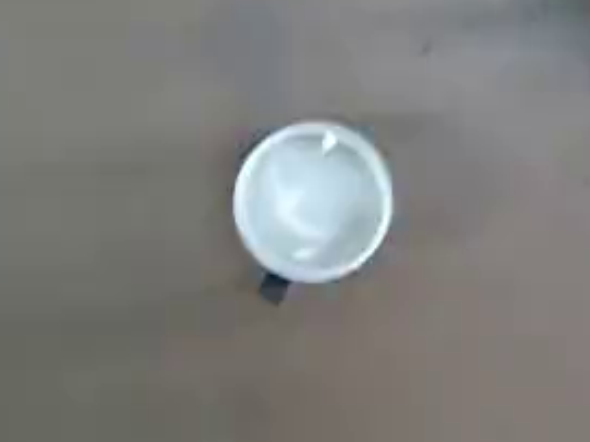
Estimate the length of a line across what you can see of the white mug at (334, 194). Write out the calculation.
Physical size: about 10.3 cm
Endpoints: (237, 231), (388, 174)
Size in pixels = sqrt((388 - 237)^2 + (231 - 174)^2) = 161 px
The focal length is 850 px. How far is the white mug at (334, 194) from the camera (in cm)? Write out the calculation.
Distance = focal length * physical size / size in pixels = 850 * 10.3 / 161 = 54.4 cm
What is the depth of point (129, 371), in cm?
63.1
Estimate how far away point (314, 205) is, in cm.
57.5
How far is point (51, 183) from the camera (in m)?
0.594
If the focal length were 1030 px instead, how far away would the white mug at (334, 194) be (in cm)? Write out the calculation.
Distance = focal length * physical size / size in pixels = 1030 * 10.3 / 161 = 65.9 cm
